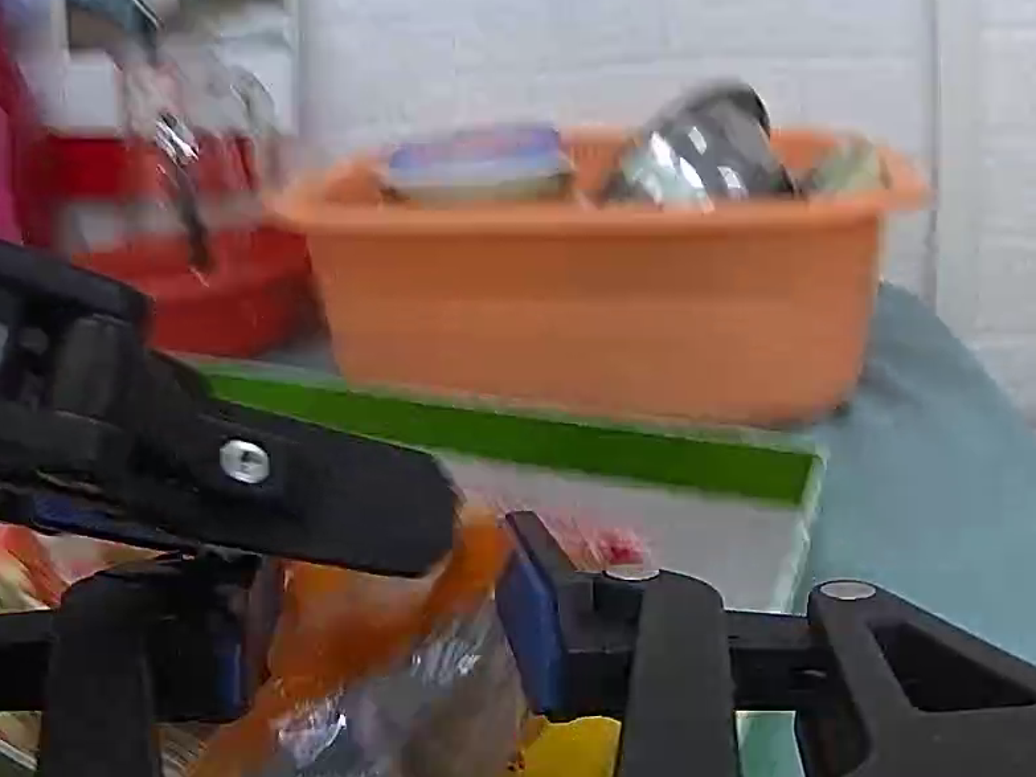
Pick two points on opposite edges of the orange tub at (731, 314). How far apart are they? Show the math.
Physical size: about 26.7 cm
Opposite edges: (320, 294), (876, 285)
Size in pixels = sqrt((876 - 320)^2 + (294 - 285)^2) = 556 px
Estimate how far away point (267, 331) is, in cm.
62.0
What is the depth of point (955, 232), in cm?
60.7
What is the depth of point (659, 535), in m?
0.313
